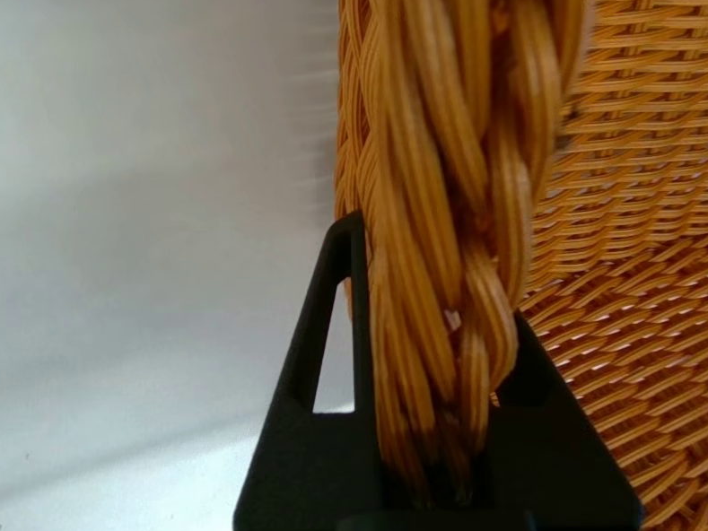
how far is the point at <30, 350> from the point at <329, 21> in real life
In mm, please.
125
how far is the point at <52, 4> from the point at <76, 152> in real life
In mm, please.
34
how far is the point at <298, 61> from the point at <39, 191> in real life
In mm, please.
73
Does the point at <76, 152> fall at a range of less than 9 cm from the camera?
No.
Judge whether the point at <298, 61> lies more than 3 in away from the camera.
Yes.
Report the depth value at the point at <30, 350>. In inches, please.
6.6
